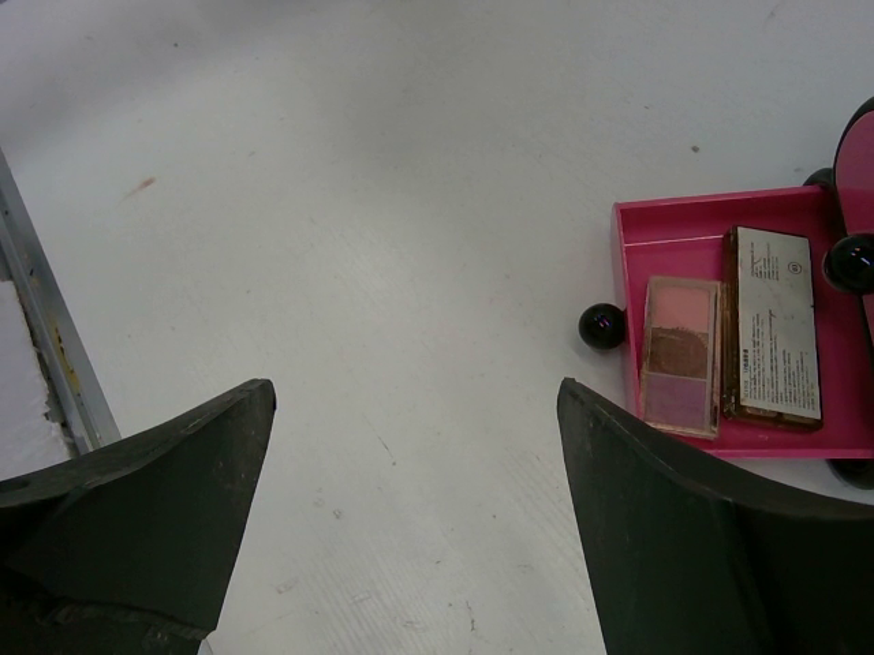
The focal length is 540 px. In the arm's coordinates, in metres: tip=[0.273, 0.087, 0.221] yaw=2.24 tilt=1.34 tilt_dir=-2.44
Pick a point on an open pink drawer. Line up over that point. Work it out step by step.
Open pink drawer: at (676, 246)
Going straight down, the gripper lands at: (470, 504)
Offset right in the image ≈ 0.148 m
Offset up in the image ≈ 0.168 m
Image right, in the arm's axes = (cos(yaw), sin(yaw)) = (cos(2.24), sin(2.24)) = (-0.620, 0.784)
Image up, in the arm's axes = (-sin(yaw), cos(yaw)) = (-0.784, -0.620)
Move = offset right × image right + offset up × image up = 0.148 × (-0.620, 0.784) + 0.168 × (-0.784, -0.620) = (-0.223, 0.012) m
Target = tip + move = (0.273, 0.087) + (-0.223, 0.012) = (0.050, 0.099) m
Length of the move = √((-0.223)² + 0.012²) = 0.223 m
Lined up to begin with (within 0.02 m)? 0.223 ≥ 0.02, so no
